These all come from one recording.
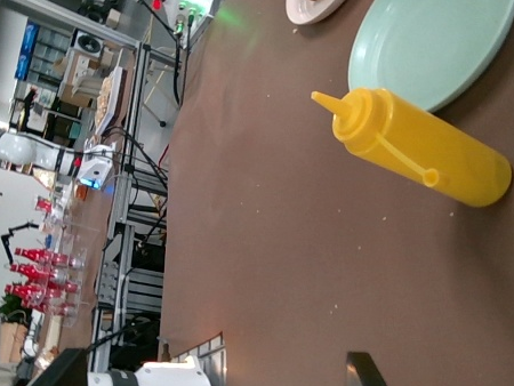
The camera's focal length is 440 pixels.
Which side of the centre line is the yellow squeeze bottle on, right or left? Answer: right
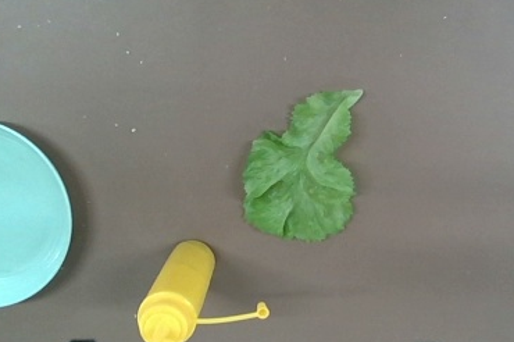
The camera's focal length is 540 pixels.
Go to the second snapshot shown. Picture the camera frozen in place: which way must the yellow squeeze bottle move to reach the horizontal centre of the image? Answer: right
